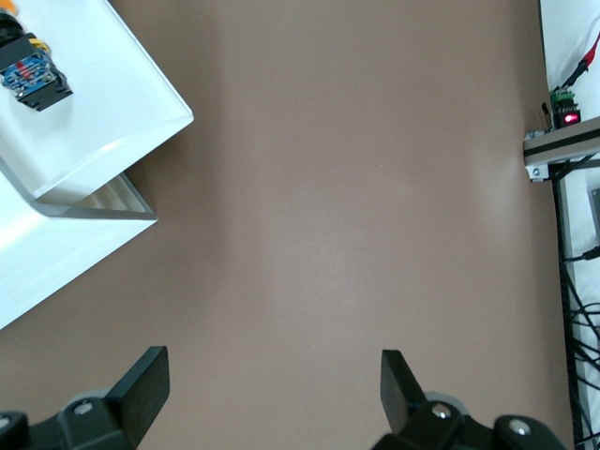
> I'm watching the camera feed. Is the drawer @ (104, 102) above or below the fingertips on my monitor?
above
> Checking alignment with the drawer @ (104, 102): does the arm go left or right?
left
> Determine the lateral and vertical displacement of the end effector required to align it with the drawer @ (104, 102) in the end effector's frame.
0.164 metres left, 0.151 metres up
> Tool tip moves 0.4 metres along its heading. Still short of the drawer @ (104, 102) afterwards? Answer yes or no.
no
